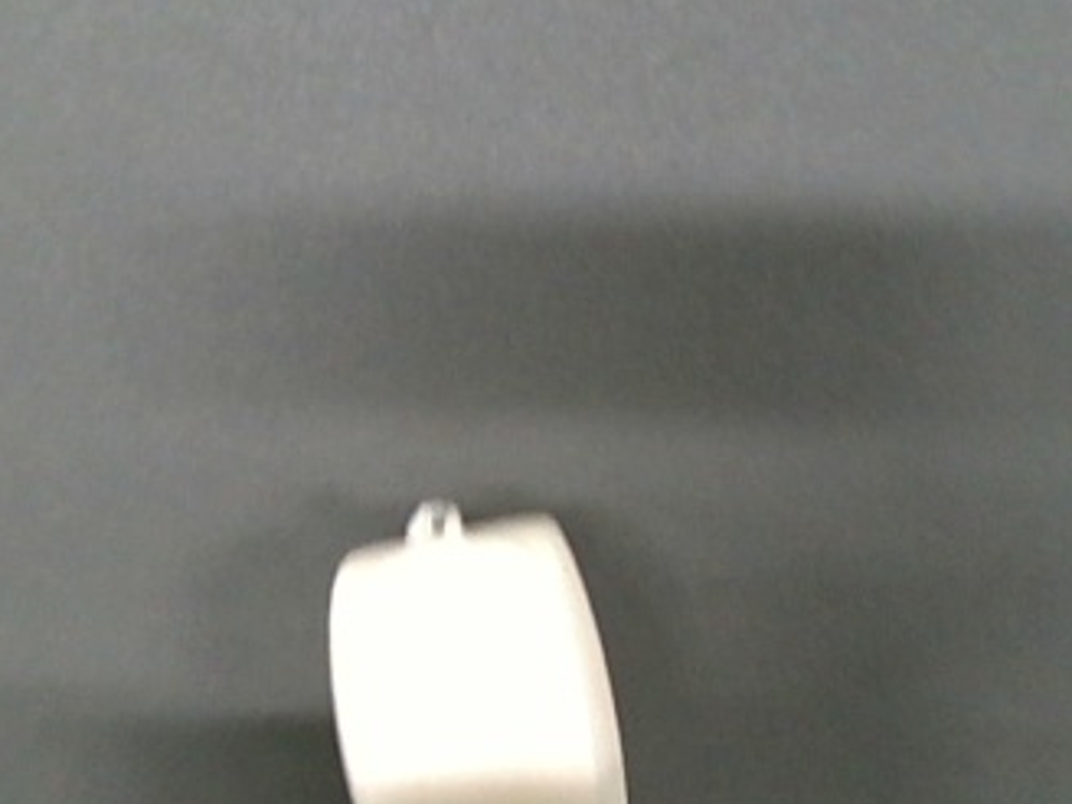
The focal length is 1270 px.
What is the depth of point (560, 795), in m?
0.166
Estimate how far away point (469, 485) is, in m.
0.191
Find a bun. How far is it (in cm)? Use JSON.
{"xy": [478, 753], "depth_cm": 16.5}
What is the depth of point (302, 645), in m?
0.199
